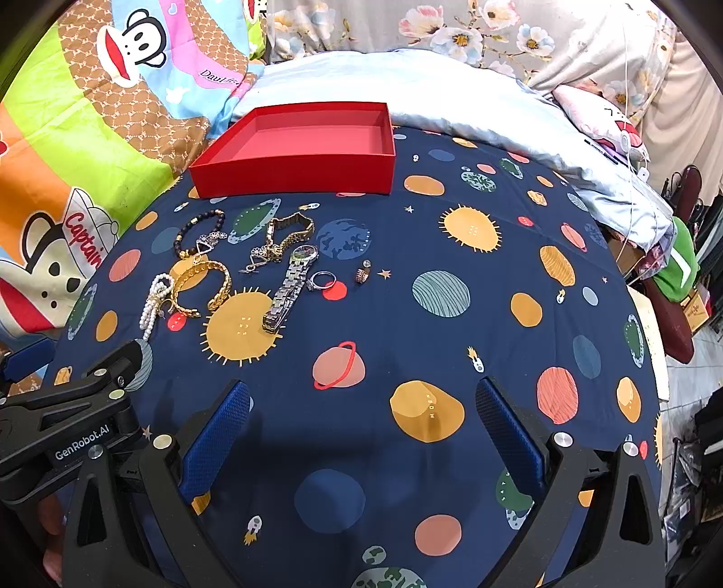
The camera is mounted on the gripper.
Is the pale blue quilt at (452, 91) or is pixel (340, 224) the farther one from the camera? pale blue quilt at (452, 91)
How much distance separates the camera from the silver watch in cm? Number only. 22.0
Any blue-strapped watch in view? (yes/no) no
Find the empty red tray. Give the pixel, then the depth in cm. (294, 174), 27.6 centimeters
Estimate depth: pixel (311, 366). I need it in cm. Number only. 18.8
